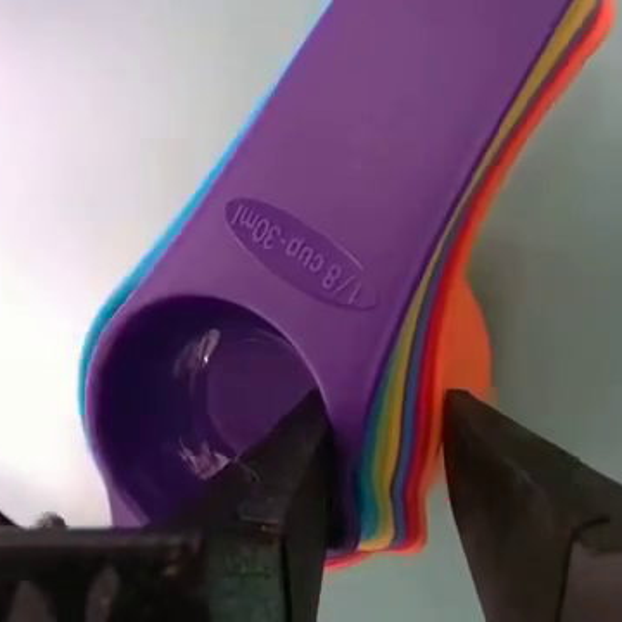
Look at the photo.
Query: I need to center on the purple measuring cup. Shift left or right?
Result: left
Query: What's the distance to the purple measuring cup from the camera position, in centimeters? Leave out the unit.
Result: 9.4
